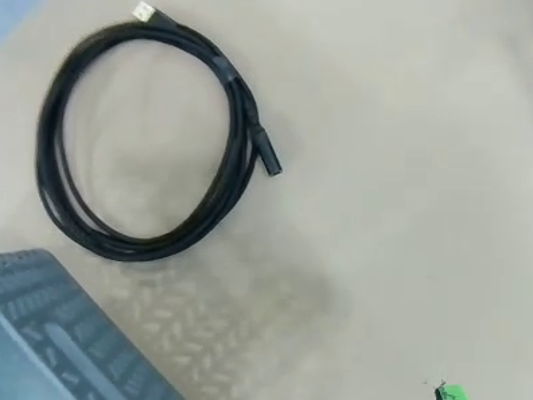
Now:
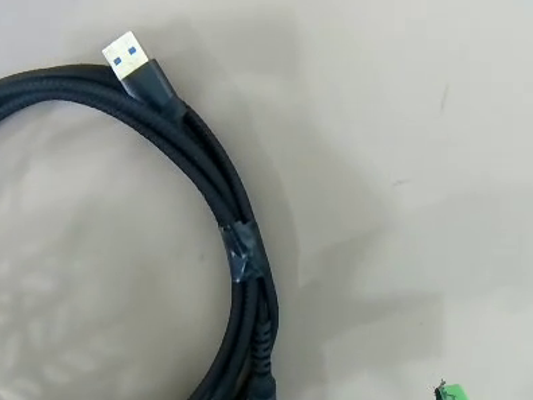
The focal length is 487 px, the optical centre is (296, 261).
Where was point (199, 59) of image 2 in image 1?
[175, 6]
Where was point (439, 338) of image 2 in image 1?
[346, 86]
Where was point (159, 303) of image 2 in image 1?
[194, 119]
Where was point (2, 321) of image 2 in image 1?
[112, 167]
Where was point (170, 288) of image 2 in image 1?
[197, 109]
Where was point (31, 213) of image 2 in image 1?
[117, 102]
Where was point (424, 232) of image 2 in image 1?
[310, 37]
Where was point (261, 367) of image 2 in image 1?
[252, 122]
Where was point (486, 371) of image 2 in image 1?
[386, 97]
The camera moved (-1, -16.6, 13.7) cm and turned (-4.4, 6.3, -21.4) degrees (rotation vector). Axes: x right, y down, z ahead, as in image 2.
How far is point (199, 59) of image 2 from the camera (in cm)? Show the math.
In image 1: (175, 6)
Lens distortion: too large to triangulate
Depth by eye ≈ 15.4 cm
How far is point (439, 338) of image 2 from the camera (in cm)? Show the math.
In image 1: (346, 86)
Lens distortion: too large to triangulate
Depth by eye ≈ 19.1 cm
